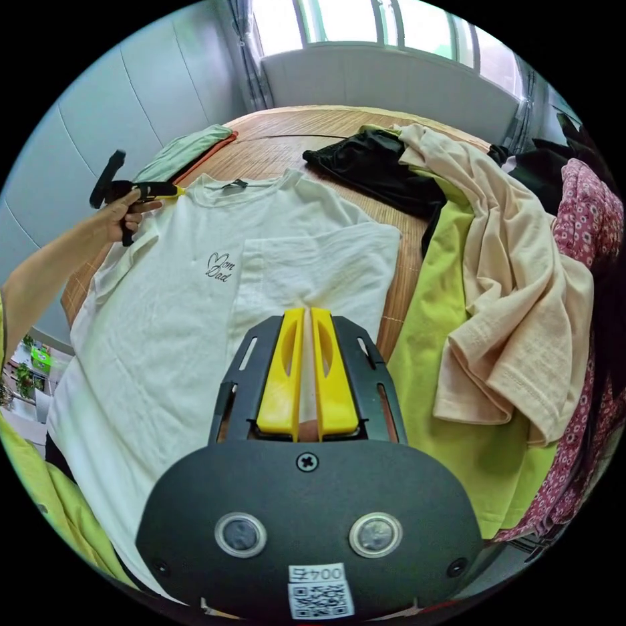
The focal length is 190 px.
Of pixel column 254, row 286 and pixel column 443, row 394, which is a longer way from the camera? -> Pixel column 254, row 286.
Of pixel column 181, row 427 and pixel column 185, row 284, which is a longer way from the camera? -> Pixel column 185, row 284.
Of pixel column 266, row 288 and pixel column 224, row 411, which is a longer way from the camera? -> Pixel column 266, row 288.
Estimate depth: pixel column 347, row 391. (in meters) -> 0.069m.
